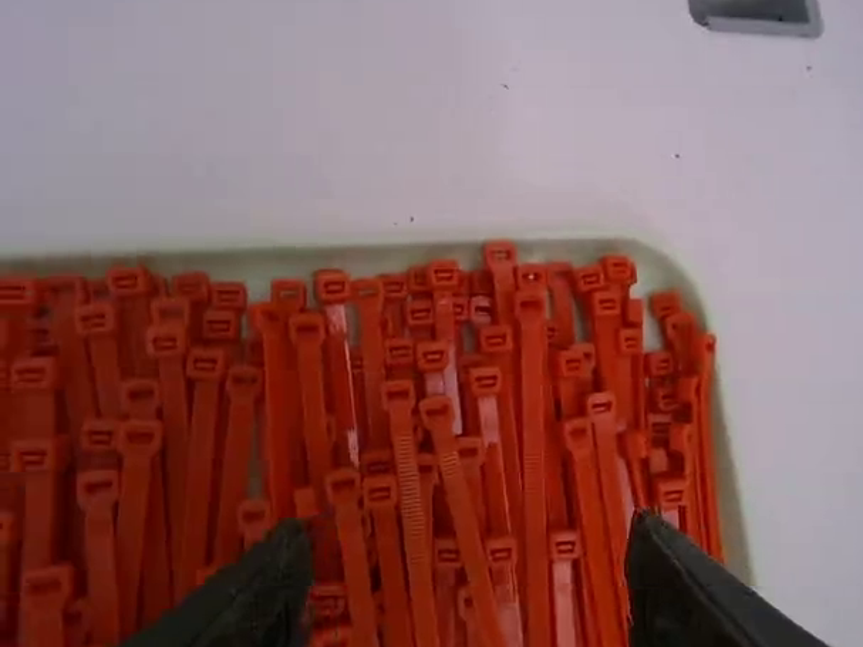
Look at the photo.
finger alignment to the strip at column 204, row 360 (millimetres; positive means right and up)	-69, 5
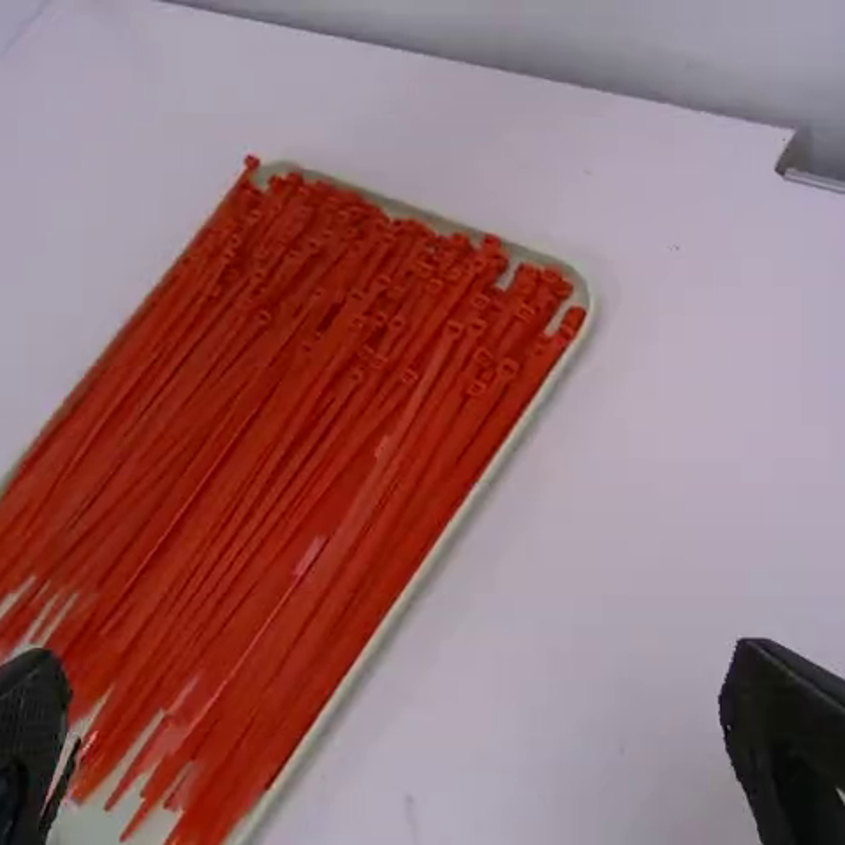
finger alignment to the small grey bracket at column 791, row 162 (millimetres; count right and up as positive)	201, 43
